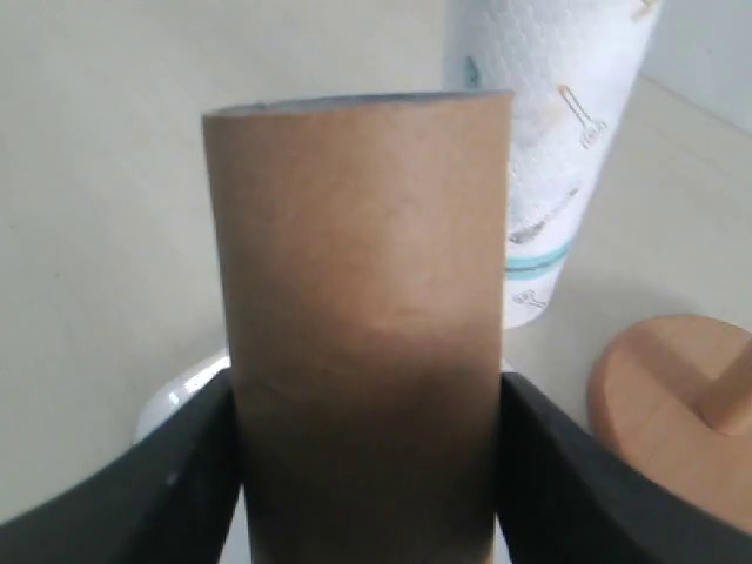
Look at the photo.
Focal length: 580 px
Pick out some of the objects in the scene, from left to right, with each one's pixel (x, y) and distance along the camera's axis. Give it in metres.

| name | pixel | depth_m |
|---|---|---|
| paper towel roll | [571, 67] | 0.216 |
| round wooden lid | [671, 396] | 0.321 |

